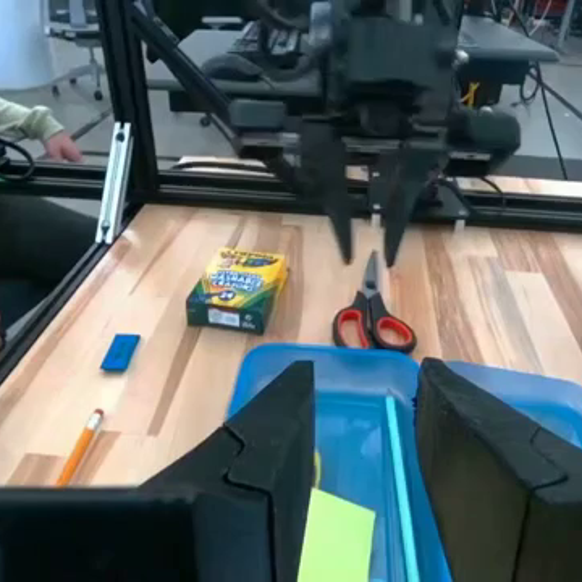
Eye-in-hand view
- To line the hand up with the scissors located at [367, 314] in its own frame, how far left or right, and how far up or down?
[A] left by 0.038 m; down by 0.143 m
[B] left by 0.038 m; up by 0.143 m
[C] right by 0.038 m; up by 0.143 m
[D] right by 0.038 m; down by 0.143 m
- D
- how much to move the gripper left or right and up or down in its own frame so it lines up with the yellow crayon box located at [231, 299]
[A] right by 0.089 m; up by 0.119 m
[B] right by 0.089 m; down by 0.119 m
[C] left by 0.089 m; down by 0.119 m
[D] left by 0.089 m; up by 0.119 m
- C
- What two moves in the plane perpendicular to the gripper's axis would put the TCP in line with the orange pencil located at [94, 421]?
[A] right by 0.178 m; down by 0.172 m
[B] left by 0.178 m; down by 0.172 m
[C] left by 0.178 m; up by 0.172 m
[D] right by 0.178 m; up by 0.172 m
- B
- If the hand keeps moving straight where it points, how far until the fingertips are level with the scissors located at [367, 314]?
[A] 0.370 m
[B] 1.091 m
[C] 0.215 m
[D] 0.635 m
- A
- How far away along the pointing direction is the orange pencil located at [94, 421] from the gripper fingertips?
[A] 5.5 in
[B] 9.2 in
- B
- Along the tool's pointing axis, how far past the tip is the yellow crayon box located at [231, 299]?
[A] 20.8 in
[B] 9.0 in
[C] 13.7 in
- C
